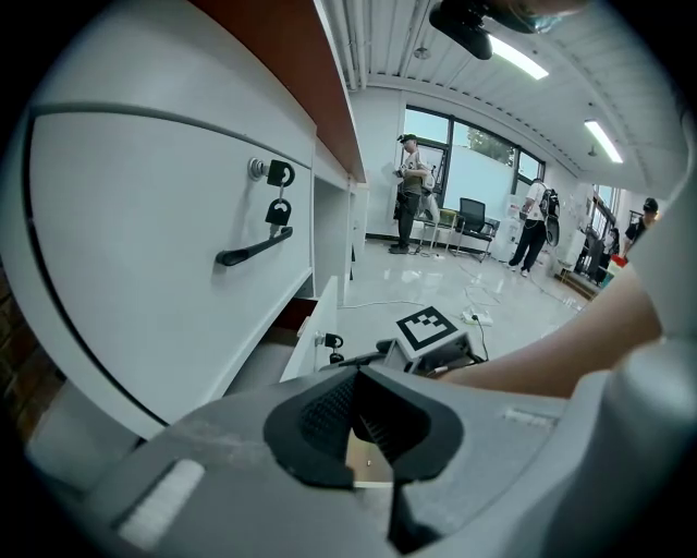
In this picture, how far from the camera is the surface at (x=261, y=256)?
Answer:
It's roughly 6.1 inches from the lens.
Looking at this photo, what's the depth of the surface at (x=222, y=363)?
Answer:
That's 4.2 inches.
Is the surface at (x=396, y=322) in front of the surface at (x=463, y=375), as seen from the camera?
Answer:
No.
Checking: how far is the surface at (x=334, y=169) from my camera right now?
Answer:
Approximately 17.0 inches.
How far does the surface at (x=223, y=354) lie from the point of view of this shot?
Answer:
The depth is 4.3 inches.
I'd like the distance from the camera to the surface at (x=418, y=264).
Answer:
Roughly 72.4 inches from the viewpoint.
